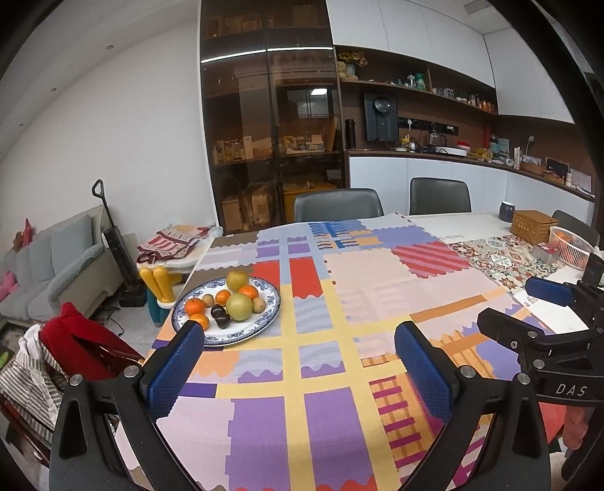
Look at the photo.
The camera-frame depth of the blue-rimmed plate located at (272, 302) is 427 millimetres.
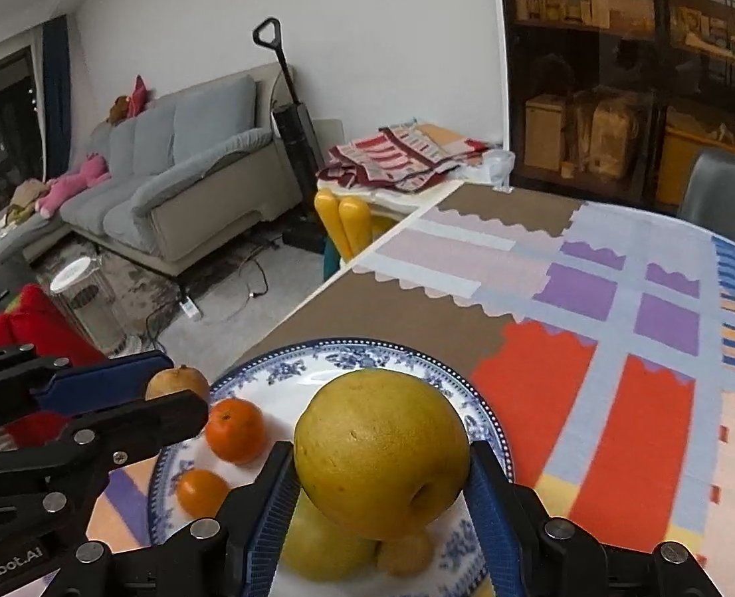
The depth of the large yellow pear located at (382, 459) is 93 millimetres.
